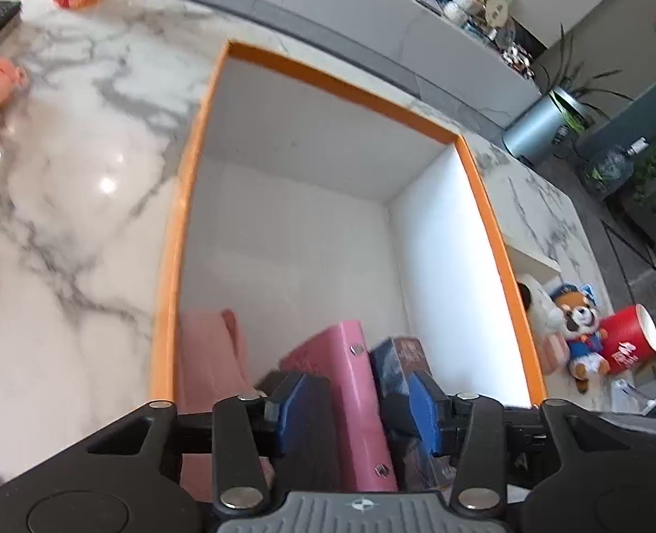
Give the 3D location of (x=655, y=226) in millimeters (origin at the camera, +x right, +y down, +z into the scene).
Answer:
(2590, -348, 2423)

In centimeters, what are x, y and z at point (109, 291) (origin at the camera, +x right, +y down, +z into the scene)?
(-14.2, 1.5, 23.3)

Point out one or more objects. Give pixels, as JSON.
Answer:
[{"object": "pink binder", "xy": [347, 399]}]

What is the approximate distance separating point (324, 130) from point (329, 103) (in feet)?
0.088

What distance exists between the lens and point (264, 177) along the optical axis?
13.46 inches

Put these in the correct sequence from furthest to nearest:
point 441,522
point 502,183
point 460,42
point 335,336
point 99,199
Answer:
point 460,42, point 502,183, point 99,199, point 335,336, point 441,522

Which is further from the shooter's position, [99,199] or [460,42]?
[460,42]

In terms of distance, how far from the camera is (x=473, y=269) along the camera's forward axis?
28.4 centimetres

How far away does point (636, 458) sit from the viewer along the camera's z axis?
2.14 inches

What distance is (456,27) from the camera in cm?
147.6

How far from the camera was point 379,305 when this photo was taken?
1.102 feet

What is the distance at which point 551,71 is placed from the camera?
173.2 cm

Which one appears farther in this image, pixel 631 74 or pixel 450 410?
pixel 631 74

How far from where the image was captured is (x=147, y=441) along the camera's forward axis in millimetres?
73

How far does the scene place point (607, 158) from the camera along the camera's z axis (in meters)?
2.123

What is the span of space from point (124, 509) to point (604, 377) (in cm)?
63.3

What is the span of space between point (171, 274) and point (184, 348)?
0.033 metres

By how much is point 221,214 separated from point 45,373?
0.174m
